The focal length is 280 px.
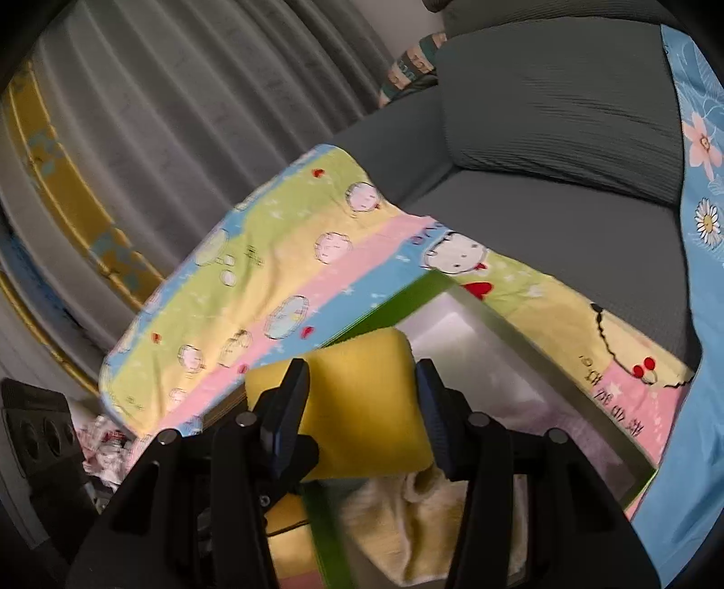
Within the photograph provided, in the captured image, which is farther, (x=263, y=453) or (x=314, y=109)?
(x=314, y=109)

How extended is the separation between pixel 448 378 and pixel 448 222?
30.8 cm

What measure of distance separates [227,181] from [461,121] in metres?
0.79

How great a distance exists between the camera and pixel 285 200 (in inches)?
21.46

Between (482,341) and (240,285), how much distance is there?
1.636ft

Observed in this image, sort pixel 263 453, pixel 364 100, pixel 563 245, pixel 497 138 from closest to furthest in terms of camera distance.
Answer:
pixel 263 453 → pixel 563 245 → pixel 497 138 → pixel 364 100

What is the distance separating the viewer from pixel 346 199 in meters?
0.56

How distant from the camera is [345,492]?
168 millimetres

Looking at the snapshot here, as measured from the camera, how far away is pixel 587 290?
0.764 feet

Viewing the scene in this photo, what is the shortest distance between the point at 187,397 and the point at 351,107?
1154mm

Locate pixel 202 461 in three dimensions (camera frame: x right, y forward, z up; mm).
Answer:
(-46, 59, -47)

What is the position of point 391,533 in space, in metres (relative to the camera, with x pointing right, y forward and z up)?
(0.017, 0.127, -0.150)

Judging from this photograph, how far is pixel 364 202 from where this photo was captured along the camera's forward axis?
570 millimetres

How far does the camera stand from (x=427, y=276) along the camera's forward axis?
0.902 feet

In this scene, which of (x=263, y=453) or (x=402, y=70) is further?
(x=402, y=70)

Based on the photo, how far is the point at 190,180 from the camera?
2.556 ft

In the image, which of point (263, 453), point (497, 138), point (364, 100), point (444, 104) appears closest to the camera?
point (263, 453)

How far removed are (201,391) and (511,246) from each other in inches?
24.83

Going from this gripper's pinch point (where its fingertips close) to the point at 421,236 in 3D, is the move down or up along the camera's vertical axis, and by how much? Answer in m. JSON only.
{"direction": "up", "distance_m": 0.135}

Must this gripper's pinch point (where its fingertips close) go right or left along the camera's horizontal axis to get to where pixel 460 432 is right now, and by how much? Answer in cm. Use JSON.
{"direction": "right", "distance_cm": 2.6}

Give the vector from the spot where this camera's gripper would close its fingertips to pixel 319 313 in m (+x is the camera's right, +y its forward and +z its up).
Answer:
(-0.074, 0.316, 0.009)

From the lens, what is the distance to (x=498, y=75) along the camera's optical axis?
1.188 ft

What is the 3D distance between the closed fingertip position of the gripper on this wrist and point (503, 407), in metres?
0.15

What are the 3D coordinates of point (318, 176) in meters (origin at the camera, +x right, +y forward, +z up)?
(-0.099, 0.551, 0.257)

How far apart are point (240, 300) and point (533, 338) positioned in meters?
0.55

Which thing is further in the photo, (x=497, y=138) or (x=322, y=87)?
(x=322, y=87)

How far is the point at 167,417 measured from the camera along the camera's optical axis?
51.5cm
